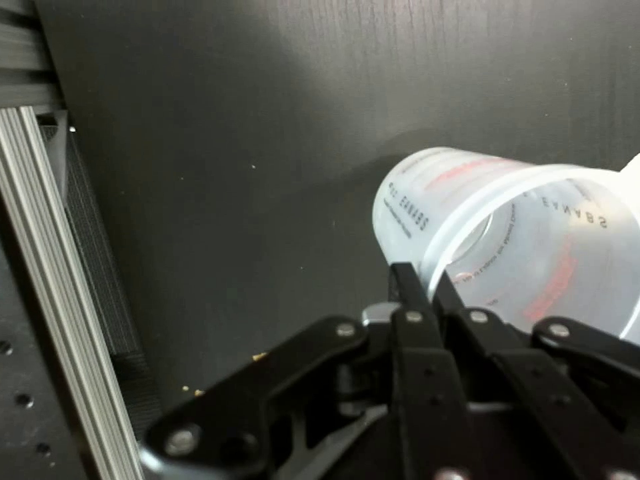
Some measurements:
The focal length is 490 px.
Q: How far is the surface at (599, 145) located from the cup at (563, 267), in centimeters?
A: Looks like 12.4 cm.
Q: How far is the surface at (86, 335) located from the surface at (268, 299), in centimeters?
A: Looks like 11.0 cm.
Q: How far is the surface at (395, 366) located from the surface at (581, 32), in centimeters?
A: Looks like 25.6 cm.
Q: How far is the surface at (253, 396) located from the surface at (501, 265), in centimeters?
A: Looks like 19.1 cm.
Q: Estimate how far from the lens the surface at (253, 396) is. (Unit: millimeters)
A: 96 mm from the camera.
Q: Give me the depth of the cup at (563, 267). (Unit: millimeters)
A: I'd say 213 mm.
